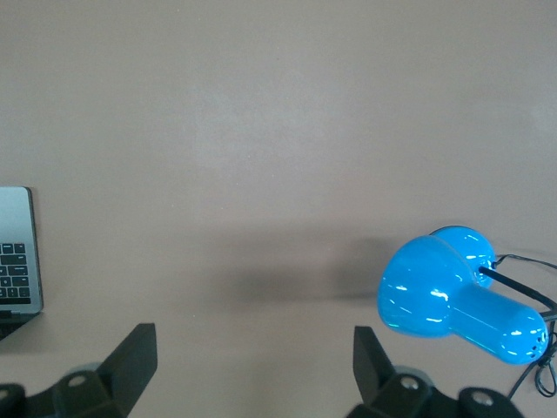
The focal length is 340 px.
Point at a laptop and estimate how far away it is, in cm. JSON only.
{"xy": [20, 278], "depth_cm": 55.0}
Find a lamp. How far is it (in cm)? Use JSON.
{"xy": [433, 293], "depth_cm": 33.1}
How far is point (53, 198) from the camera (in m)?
0.542
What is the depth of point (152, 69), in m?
0.521
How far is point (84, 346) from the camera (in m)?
0.575
